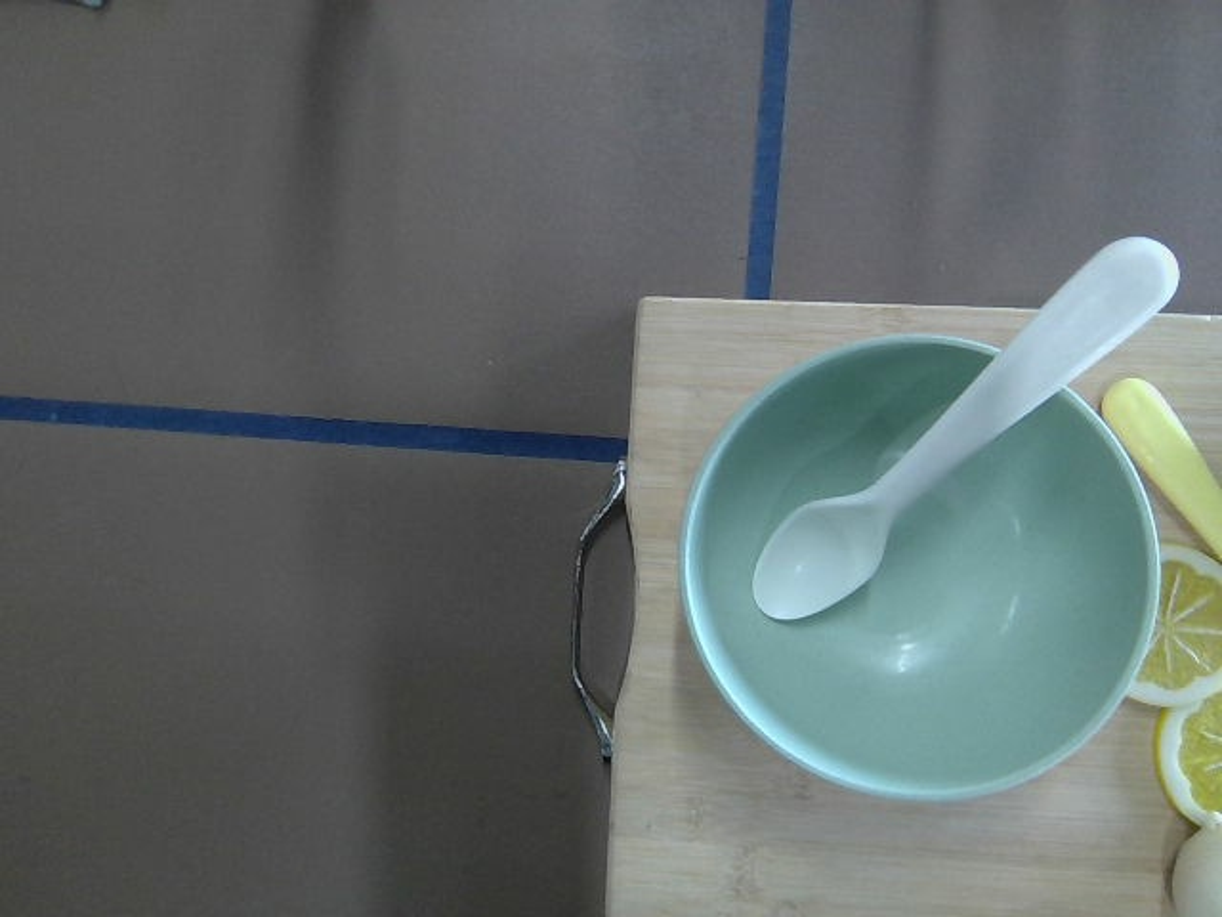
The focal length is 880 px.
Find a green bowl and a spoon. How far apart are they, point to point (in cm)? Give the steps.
Green bowl: pixel (995, 639), depth ≈ 29.0 cm
Spoon: pixel (829, 543), depth ≈ 29.6 cm
Offset across the image ≈ 6.2 cm
Depth offset = 29.6 - 29.0 = 0.6 cm
Distance = sqrt(offset across the image^2 + depth offset^2) = sqrt(6.2^2 + 0.6^2) = 6.2 cm
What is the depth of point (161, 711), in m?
0.365
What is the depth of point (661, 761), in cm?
33.5
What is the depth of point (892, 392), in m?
0.286
